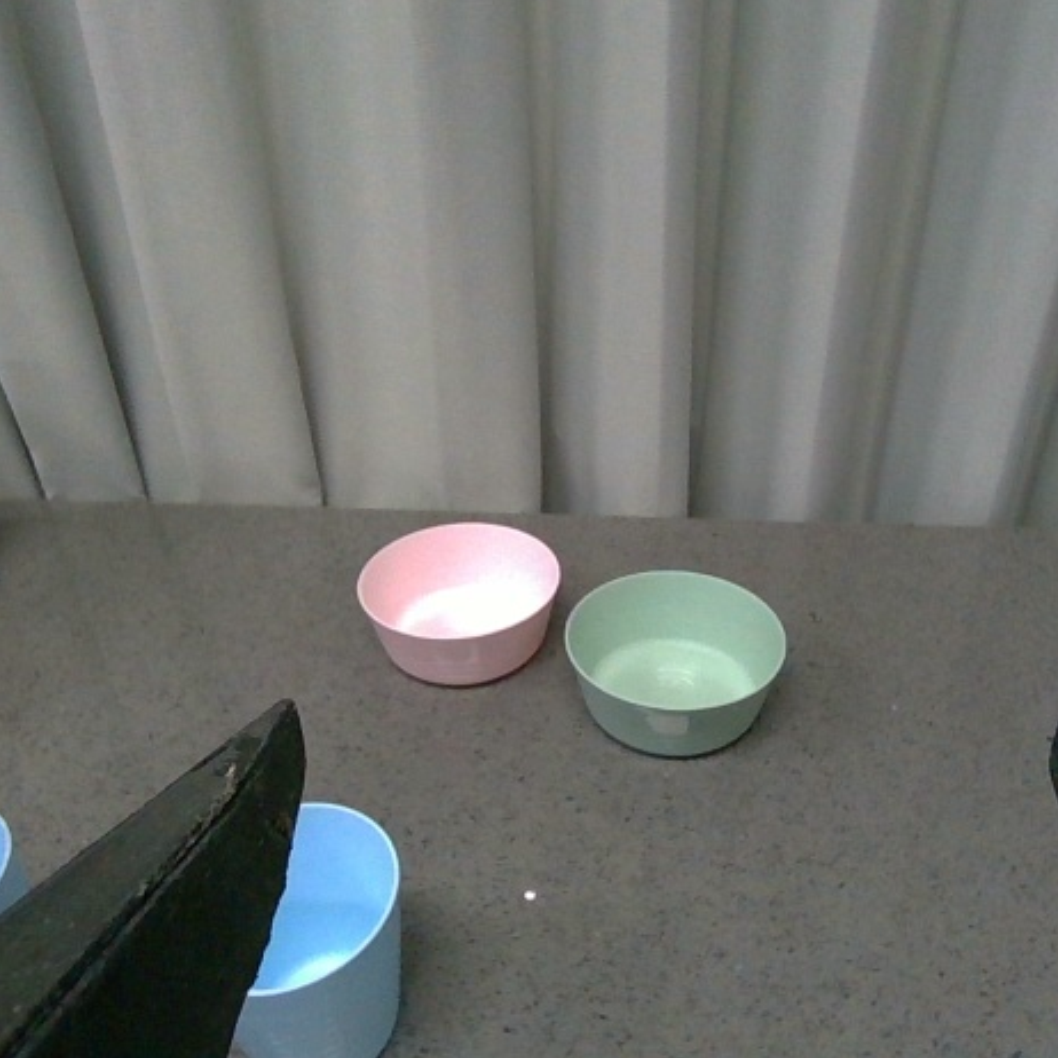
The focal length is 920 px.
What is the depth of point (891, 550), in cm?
66.4
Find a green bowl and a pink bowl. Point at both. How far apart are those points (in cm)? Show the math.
Green bowl: at (678, 653), depth ≈ 54.5 cm
Pink bowl: at (459, 591), depth ≈ 60.2 cm
Gap in the image plane ≈ 14.3 cm
Depth gap = 60.2 - 54.5 = 5.7 cm
Total distance = √(gap in the image plane² + depth gap²) = √(14.3² + 5.7²) = 15.4 cm
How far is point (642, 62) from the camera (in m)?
0.547
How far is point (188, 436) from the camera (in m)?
0.686
